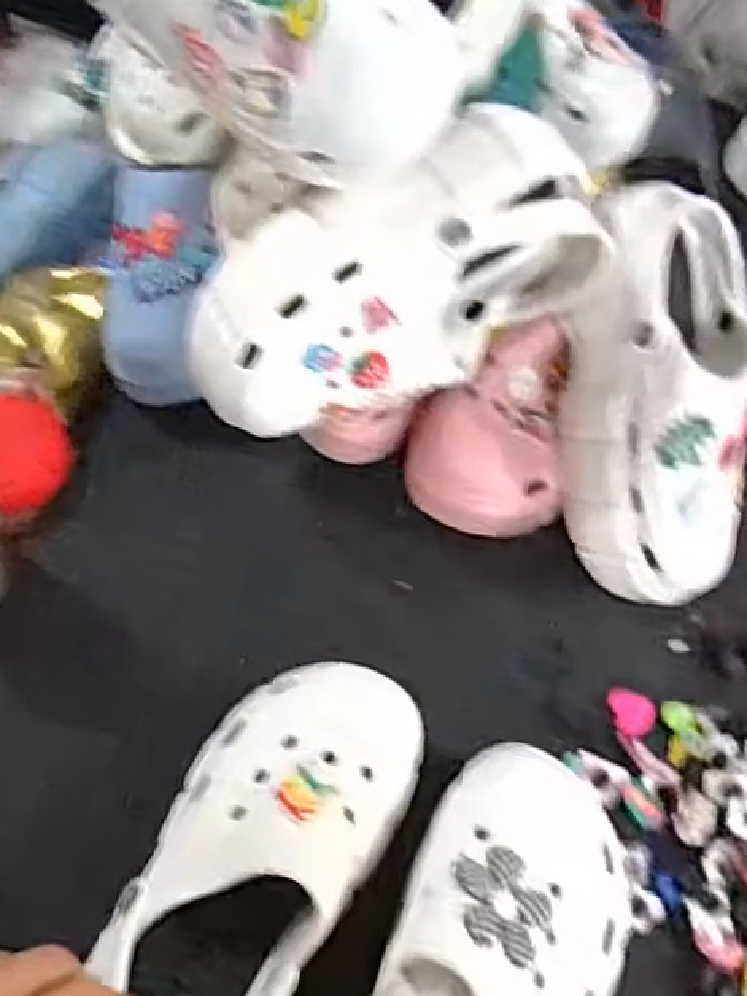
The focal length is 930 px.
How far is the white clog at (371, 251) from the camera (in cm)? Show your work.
Edges: (200, 394), (589, 178)
Actual size ≈ 27.5 cm
Size in pixels = √((589 − 200)² + (394 − 178)²) = 445 px
Distance = focal length × actual size ÷ size in pixels = 930 × 27.5 ÷ 445 = 57.5 cm
